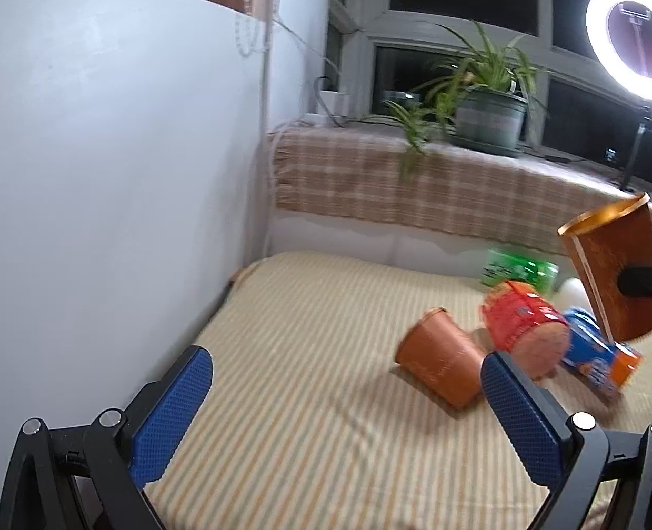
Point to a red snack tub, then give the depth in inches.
column 527, row 321, 10.6 inches
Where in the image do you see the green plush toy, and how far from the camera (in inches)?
This photo doesn't show any green plush toy.
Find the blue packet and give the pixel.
column 595, row 352
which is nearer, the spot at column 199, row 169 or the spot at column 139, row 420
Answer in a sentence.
The spot at column 139, row 420 is closest.
